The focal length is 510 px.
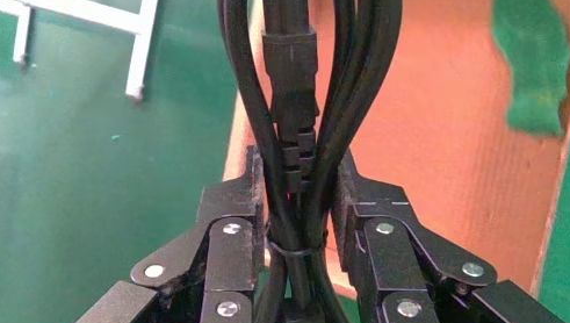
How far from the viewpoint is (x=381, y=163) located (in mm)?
330

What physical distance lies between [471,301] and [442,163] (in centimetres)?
21.2

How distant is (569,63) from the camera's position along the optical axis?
26.7 cm

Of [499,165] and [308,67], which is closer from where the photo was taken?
[308,67]

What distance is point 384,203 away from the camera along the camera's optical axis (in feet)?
0.43

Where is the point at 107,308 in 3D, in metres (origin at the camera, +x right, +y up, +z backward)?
(-0.034, -0.028, -0.094)

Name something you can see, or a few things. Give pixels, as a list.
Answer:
- bundled power cord (304, 49)

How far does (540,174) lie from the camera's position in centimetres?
27.5

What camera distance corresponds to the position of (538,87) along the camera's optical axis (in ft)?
0.90

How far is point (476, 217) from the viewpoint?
0.30 meters

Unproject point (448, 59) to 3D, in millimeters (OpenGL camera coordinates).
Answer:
(97, 60, -303)

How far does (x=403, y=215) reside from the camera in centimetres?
12.8

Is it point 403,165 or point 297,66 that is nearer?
point 297,66

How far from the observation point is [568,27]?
0.27m

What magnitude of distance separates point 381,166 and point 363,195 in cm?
19.9

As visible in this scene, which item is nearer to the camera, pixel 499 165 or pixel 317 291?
pixel 317 291
